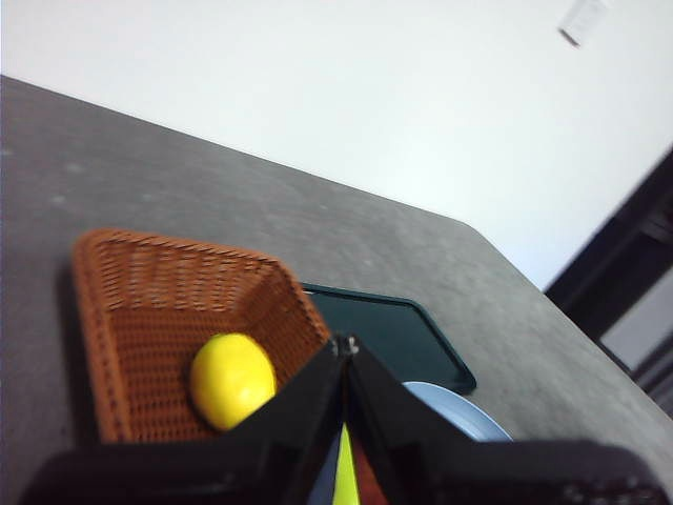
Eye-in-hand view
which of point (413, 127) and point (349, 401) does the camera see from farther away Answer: Looking at point (413, 127) and point (349, 401), the one further back is point (413, 127).
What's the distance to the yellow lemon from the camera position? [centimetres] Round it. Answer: The estimated depth of the yellow lemon from the camera is 32 centimetres.
